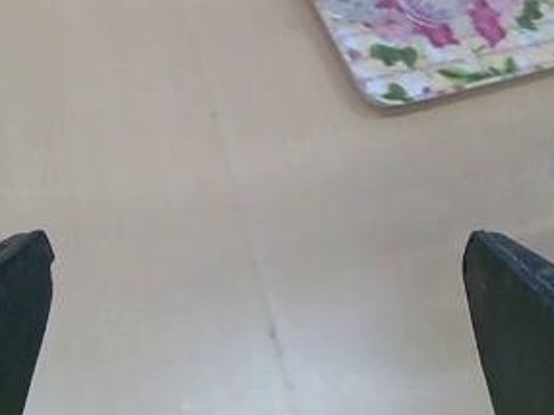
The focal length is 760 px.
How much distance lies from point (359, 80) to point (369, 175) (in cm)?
6.6

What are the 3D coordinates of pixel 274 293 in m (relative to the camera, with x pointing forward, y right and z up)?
(0.427, -0.001, -0.047)

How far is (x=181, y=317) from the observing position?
0.407 m

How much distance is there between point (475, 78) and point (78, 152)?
0.281 meters

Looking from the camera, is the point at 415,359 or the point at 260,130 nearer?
the point at 415,359

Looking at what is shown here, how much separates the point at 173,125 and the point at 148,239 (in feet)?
0.250

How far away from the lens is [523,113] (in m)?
0.538

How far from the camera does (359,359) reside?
0.424 metres

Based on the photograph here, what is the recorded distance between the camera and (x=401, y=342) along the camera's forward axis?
17.18 inches

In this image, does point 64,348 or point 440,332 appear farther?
point 440,332

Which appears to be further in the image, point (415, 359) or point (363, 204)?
point (363, 204)

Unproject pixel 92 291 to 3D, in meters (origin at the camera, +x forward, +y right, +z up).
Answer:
(0.399, -0.096, -0.043)

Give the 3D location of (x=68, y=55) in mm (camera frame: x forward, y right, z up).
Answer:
(454, -126, 92)

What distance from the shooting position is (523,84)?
0.551 m

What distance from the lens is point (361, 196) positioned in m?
0.470

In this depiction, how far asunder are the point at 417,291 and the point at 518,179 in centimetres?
12.1

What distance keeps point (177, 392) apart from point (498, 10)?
376 mm

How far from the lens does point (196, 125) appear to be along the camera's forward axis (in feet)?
1.506

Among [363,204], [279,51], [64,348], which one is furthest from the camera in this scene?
[279,51]

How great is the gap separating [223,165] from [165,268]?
7.5 centimetres

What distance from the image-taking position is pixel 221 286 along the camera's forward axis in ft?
1.379

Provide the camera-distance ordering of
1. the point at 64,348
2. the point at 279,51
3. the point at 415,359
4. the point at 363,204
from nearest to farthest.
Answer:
the point at 64,348, the point at 415,359, the point at 363,204, the point at 279,51

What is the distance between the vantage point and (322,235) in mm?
451
